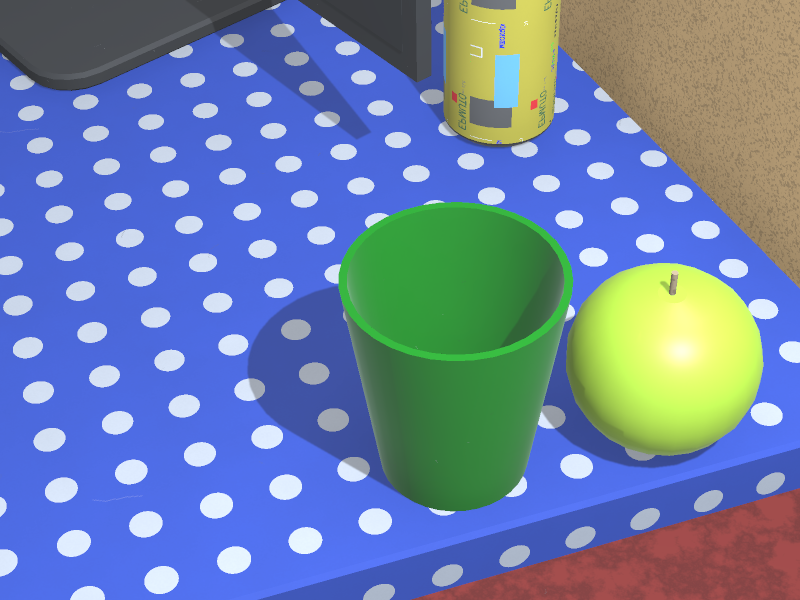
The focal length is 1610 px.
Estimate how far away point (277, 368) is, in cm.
65.7
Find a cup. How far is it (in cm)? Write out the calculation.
Pixel: (455, 307)
Edge pixels: (400, 492), (476, 203)
Size in pixels = sqrt((476 - 400)**2 + (492 - 203)**2) = 299 px
True size ~ 11.2 cm
Depth = focal length * true size / size in pixels = 1610 * 11.2 / 299 = 60.3 cm
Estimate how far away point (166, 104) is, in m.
0.79
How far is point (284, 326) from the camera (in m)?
0.67
